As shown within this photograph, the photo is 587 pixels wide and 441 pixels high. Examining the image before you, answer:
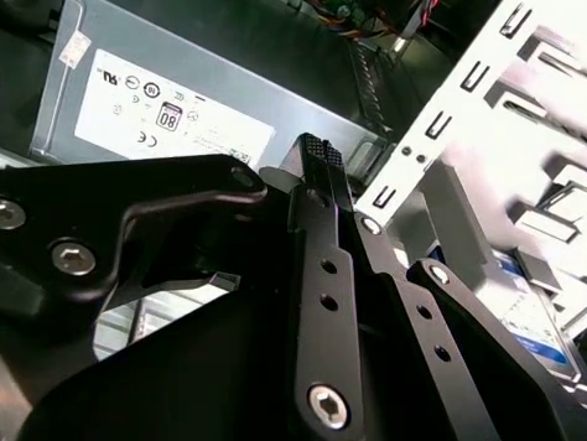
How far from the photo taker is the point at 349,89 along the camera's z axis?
23.8cm

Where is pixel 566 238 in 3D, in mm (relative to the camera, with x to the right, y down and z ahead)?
(230, 15, 413)

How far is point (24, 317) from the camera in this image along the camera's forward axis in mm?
68

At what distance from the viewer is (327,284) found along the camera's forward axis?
0.294ft

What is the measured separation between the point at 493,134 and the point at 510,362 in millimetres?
306

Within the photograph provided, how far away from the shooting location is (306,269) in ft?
0.297

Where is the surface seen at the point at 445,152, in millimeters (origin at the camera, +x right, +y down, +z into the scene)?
(118, -53, 380)

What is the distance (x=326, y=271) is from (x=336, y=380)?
3.1 cm

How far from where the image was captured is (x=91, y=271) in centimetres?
7.1

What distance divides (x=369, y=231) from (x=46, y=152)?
0.161m

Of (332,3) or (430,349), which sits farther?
(332,3)

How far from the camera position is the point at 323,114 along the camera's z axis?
20.3 centimetres

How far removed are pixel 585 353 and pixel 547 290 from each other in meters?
1.526

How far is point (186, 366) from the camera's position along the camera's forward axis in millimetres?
71

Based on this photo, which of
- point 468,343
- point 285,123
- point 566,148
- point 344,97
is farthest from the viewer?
point 566,148

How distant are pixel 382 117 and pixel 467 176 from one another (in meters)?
0.191

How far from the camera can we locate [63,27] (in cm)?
18.4

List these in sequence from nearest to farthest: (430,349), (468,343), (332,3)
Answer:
(430,349) → (468,343) → (332,3)

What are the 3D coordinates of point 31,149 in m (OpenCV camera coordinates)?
(-0.117, -0.032, 0.215)

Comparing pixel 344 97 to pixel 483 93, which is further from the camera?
pixel 344 97

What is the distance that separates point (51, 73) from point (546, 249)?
409 millimetres

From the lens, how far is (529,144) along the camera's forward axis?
37.4 cm

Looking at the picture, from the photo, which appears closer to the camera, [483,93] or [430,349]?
[430,349]
